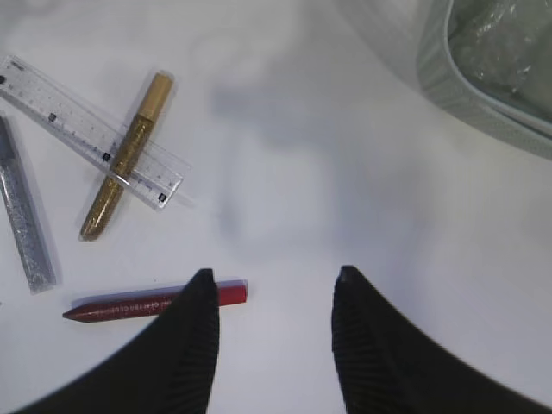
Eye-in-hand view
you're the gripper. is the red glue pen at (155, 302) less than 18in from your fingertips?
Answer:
Yes
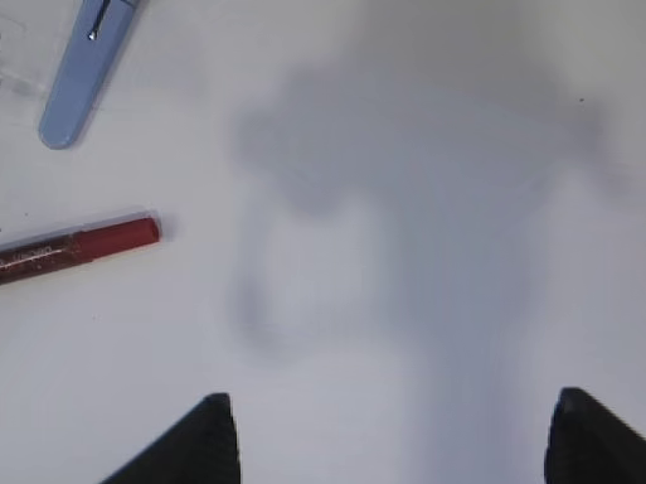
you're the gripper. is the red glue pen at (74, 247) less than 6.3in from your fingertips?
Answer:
No
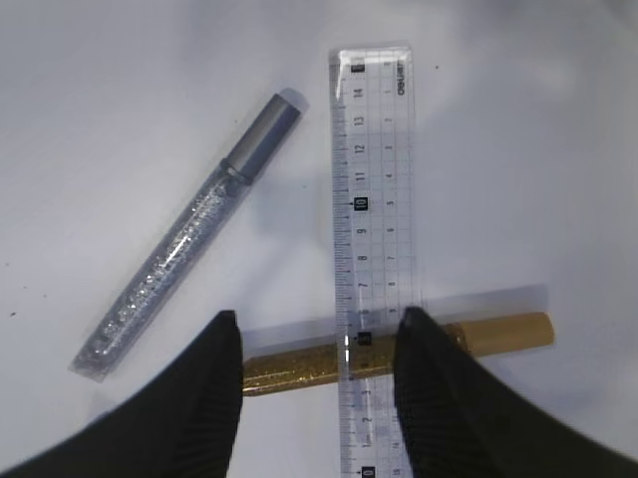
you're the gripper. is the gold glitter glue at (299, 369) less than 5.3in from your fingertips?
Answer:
Yes
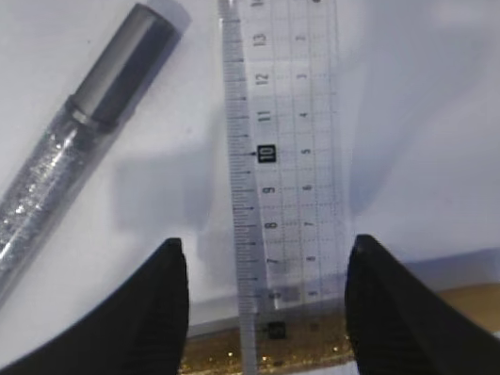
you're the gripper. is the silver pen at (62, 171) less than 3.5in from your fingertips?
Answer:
Yes
